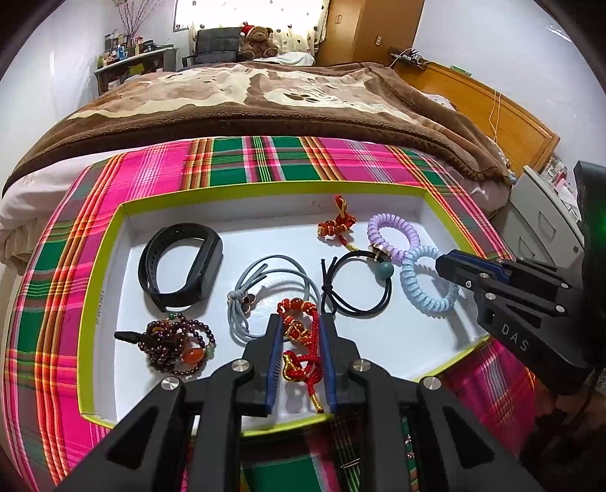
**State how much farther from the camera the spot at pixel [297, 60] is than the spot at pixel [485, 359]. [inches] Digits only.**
61.0

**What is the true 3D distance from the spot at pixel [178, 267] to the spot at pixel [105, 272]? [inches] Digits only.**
2.1

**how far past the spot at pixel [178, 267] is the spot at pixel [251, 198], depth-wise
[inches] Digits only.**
1.0

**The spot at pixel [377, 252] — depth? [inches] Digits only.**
6.5

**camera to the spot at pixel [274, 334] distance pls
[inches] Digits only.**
3.8

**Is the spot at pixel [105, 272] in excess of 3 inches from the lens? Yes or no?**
yes

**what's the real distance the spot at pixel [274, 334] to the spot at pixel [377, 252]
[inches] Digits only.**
4.0

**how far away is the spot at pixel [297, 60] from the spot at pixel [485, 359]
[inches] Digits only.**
94.9

